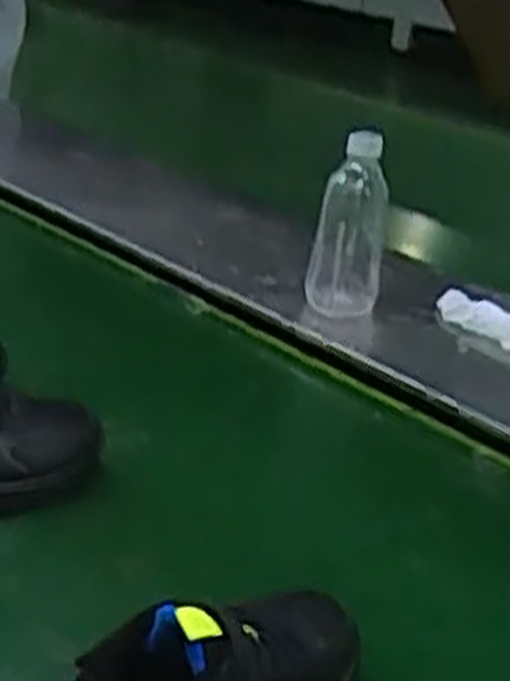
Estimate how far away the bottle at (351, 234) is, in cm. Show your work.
Edges: (362, 128), (337, 318)
Actual span ~ 18.5 cm
Span in the image = sqrt((362 - 337)**2 + (318 - 128)**2) = 192 px
Focal length ~ 1070 px
Distance = focal length * actual span / span in the image = 1070 * 18.5 / 192 = 103.1 cm
